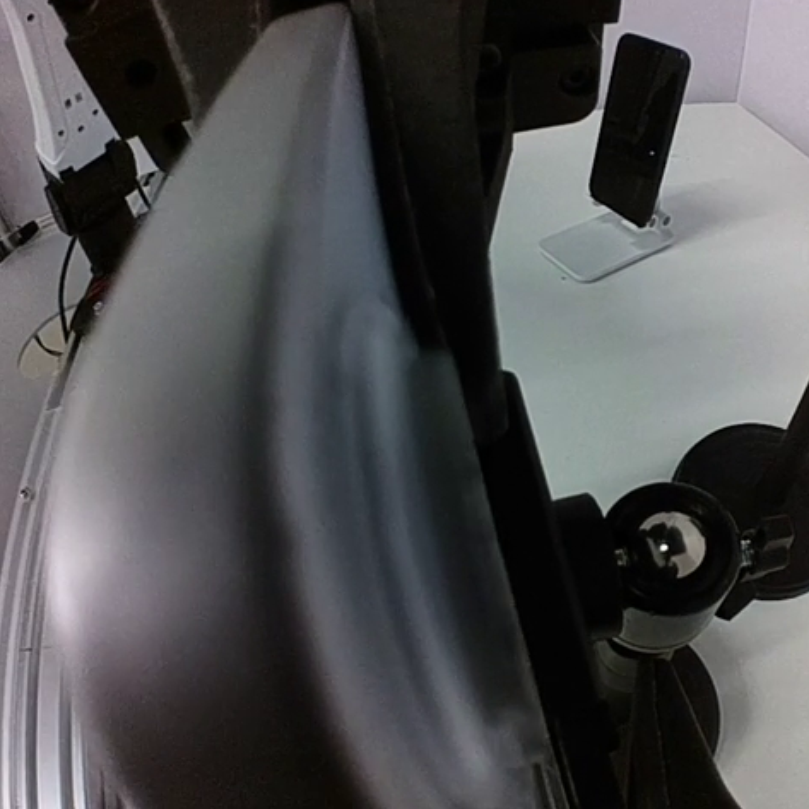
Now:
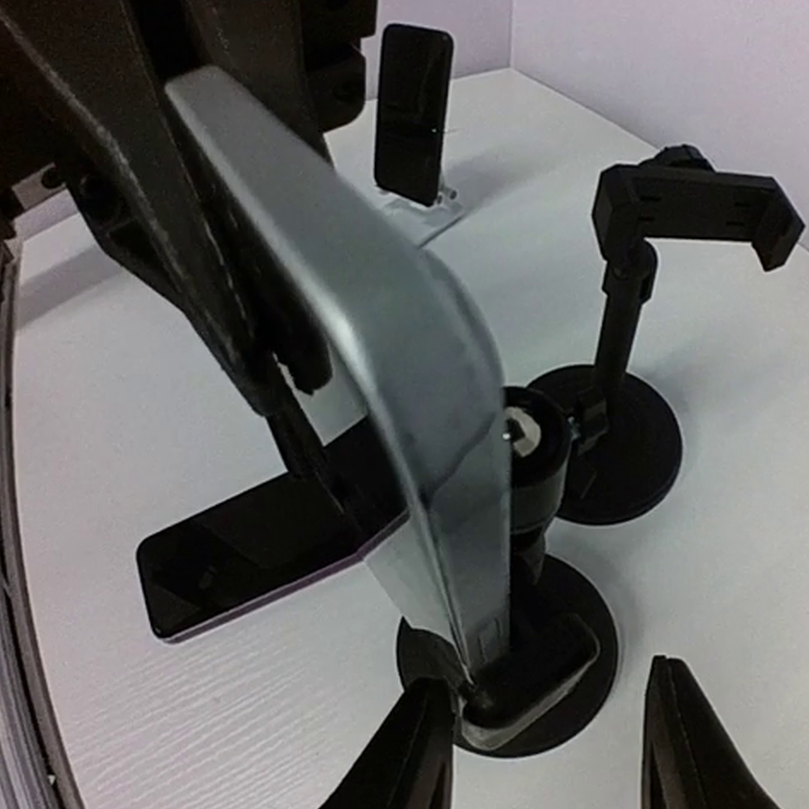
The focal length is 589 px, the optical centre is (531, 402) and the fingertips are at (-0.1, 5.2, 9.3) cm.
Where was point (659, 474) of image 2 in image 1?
out of view
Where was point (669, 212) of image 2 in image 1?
out of view
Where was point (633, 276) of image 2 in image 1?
out of view
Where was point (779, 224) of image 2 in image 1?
out of view
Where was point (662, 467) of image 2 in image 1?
out of view
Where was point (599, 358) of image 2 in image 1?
[792, 425]
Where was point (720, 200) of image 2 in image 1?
out of view
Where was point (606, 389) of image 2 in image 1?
[793, 464]
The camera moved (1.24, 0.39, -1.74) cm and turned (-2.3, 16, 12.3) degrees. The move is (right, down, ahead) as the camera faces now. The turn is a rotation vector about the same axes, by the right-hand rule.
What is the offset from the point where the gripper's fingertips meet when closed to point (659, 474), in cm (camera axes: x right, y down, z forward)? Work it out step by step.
Match in image 1: out of view, so can't triangulate
Estimated depth ~ 34.7 cm
Right of the camera ~ 7.7 cm
Down from the camera ~ 4.3 cm
From the fingertips = (right, down, depth) - fingertips = (7.7, 4.3, 34.7) - (-0.1, 5.2, 9.3) = (7.8, -0.9, 25.4) cm
Is that point where the fingertips would close? no
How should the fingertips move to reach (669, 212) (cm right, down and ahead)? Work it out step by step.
Match in image 1: out of view, so can't triangulate
Estimated depth ~ 19.7 cm
Right of the camera ~ 4.9 cm
Down from the camera ~ -6.7 cm
From the fingertips = (right, down, depth) - fingertips = (4.9, -6.7, 19.7) - (-0.1, 5.2, 9.3) = (5.0, -11.9, 10.4) cm
Is that point where the fingertips would close? no
